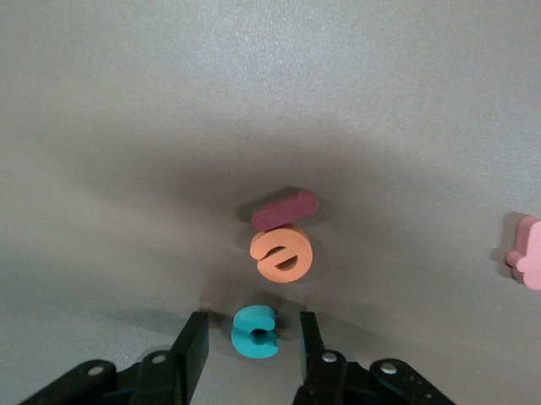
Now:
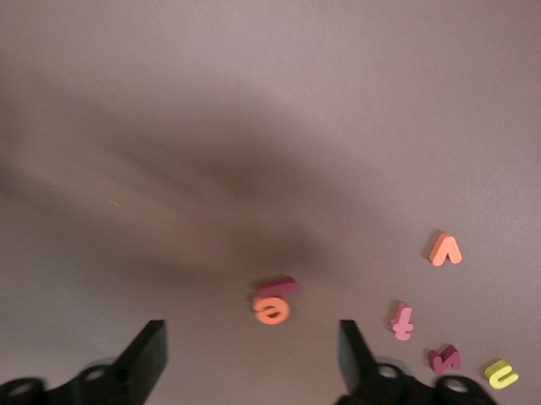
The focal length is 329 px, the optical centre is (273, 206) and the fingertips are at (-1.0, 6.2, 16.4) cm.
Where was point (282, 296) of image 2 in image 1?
[296, 225]
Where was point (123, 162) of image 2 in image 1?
out of view
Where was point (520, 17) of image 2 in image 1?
out of view
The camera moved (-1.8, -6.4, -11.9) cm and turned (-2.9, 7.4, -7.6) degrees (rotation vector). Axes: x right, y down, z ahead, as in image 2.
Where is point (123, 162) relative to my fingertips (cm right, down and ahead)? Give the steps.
Match in image 1: out of view, so can't triangulate
Depth: about 21.1 cm
Right of the camera = (x - centre x) * depth / focal length = (123 - 273) * 21.1 / 329 = -9.6 cm
Down from the camera = (y - centre y) * depth / focal length = (162 - 206) * 21.1 / 329 = -2.8 cm
From the fingertips = (right, down, depth) - fingertips = (-9.6, -2.8, 21.1) - (-1.0, 6.2, 16.4) = (-8.6, -9.0, 4.7) cm
Is that point where the fingertips would close? no
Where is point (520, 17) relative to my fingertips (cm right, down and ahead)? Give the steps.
Match in image 1: out of view, so can't triangulate
Depth: about 19.8 cm
Right of the camera: about 15.0 cm
Down from the camera: about -11.5 cm
From the fingertips = (right, down, depth) - fingertips = (15.0, -11.5, 19.8) - (-1.0, 6.2, 16.4) = (16.0, -17.7, 3.4) cm
Is that point where the fingertips would close? no
